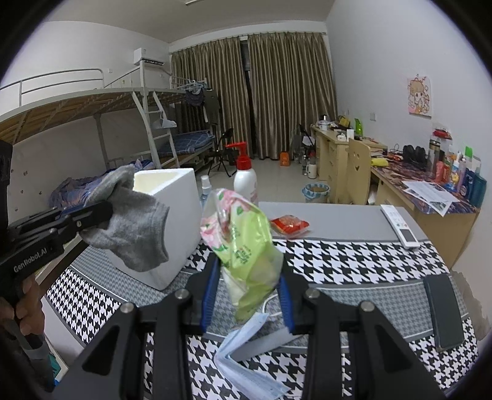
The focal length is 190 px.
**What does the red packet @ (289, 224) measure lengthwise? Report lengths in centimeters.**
I'd put the red packet @ (289, 224) at 7.9 cm.

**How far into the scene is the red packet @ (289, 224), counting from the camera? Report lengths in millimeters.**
401 mm.

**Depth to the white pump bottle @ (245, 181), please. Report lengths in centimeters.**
It's about 35.3 cm away.

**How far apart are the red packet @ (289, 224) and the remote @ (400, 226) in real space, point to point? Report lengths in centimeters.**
Around 28.8 cm.

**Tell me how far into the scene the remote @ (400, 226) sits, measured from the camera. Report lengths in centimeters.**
Its depth is about 34.5 cm.

